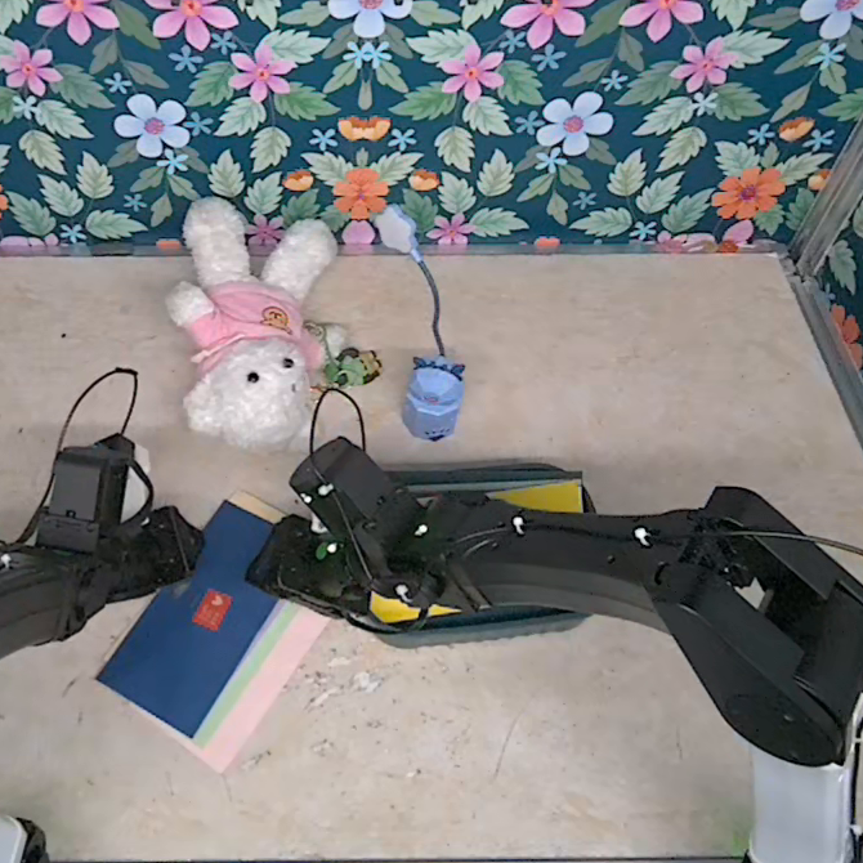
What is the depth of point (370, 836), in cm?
79.9
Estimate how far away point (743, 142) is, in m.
1.14
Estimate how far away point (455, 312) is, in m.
1.15
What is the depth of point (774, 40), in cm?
103.3
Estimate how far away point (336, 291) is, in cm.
116.9
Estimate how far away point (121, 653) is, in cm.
88.9
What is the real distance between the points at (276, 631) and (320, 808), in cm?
16.0
